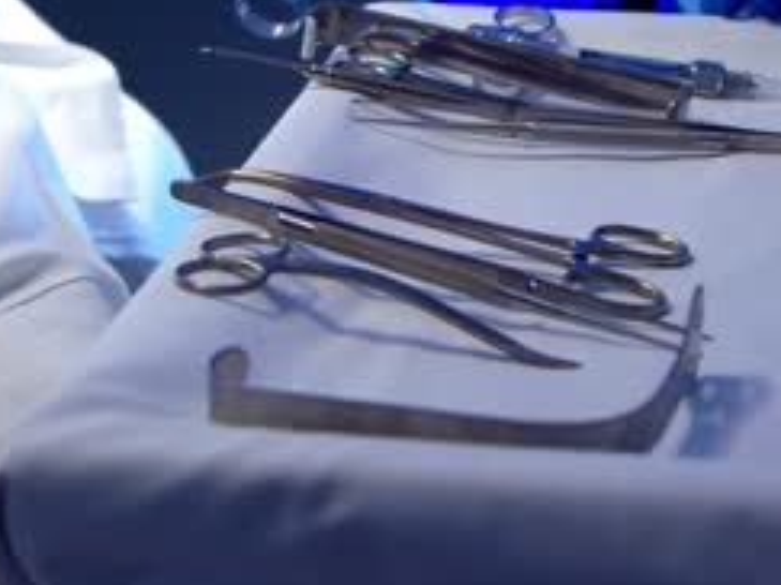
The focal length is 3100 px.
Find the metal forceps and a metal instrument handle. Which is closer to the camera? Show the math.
Metal forceps: at (448, 268), depth ≈ 115.1 cm
Metal instrument handle: at (457, 422), depth ≈ 102.3 cm
Compare the depths: 102.3 < 115.1
Closer: metal instrument handle
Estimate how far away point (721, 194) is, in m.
1.265
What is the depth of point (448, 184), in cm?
127.5
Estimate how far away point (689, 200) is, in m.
1.257
